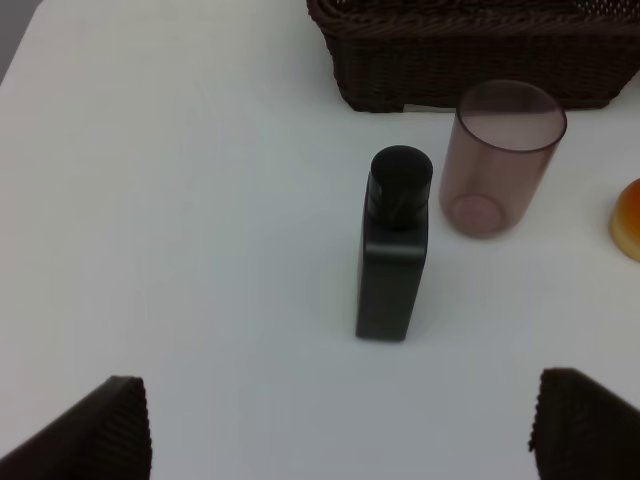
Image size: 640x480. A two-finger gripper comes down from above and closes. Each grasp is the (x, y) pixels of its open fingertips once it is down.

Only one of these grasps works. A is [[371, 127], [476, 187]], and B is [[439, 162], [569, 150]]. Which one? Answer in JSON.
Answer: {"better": "B", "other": "finger_hits_object"}

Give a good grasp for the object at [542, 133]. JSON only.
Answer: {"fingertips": [[434, 128], [569, 167]]}

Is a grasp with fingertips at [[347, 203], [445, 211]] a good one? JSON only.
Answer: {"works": true}

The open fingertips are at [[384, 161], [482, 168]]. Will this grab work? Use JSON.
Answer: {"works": false, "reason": "slips"}

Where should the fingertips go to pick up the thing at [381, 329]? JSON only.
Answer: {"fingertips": [[344, 216], [448, 219]]}

